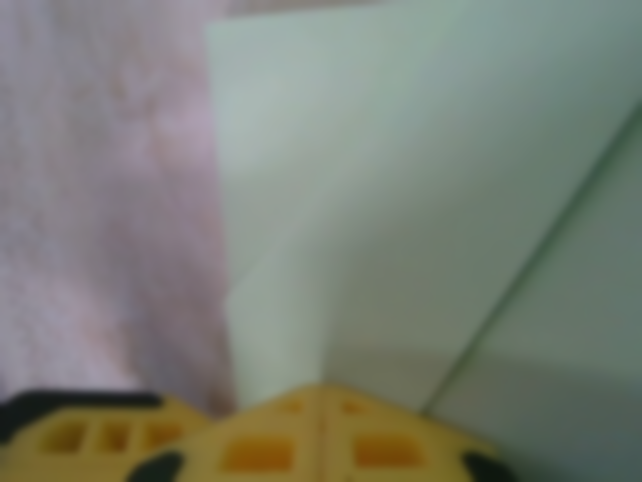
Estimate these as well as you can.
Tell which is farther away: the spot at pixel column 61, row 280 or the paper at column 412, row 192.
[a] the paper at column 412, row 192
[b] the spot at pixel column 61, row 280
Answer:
b
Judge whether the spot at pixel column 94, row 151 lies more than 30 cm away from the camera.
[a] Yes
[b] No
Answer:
b
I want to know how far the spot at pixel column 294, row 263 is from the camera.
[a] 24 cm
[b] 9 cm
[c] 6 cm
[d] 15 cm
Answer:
b
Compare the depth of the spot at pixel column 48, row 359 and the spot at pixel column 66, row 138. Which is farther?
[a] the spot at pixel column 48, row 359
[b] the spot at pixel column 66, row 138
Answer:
a
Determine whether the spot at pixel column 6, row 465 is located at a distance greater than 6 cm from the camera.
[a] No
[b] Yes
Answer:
b
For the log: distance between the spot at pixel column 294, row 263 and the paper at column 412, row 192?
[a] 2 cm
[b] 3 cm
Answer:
b
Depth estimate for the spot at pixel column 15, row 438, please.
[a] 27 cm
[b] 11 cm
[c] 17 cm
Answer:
b
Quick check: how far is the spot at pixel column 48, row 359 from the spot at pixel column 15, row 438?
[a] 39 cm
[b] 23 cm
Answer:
b
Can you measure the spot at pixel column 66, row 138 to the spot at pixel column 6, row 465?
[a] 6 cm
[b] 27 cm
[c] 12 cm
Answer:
c
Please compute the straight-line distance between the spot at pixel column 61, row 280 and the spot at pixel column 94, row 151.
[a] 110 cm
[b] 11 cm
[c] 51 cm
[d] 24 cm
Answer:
b
